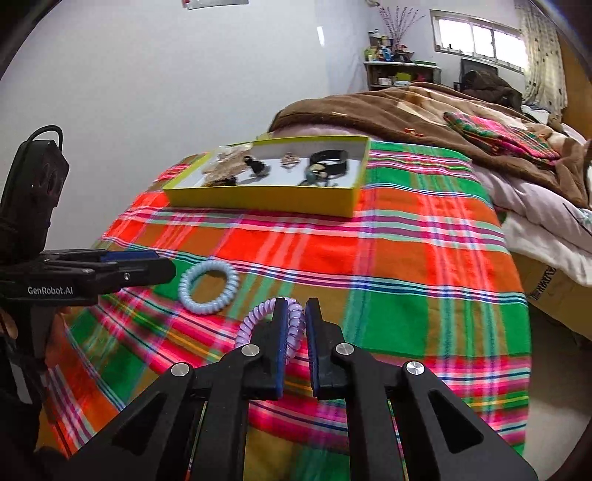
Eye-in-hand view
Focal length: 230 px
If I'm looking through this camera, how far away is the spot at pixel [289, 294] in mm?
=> 167 millimeters
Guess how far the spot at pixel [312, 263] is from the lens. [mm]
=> 181 millimeters
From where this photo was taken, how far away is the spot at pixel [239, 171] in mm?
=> 333 millimeters
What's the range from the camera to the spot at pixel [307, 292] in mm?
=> 165 millimeters
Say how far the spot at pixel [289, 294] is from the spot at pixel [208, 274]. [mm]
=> 78 millimeters
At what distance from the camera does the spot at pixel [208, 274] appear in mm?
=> 194 millimeters
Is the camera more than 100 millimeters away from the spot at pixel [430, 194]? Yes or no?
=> yes
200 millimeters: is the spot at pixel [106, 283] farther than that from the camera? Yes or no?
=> no
